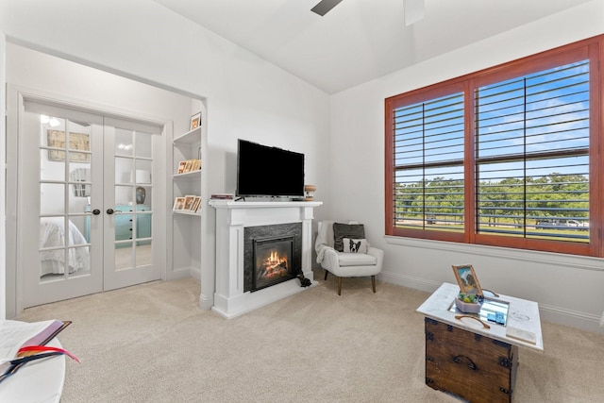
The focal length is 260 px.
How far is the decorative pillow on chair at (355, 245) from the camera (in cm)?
323.6
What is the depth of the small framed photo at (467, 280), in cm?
174.9
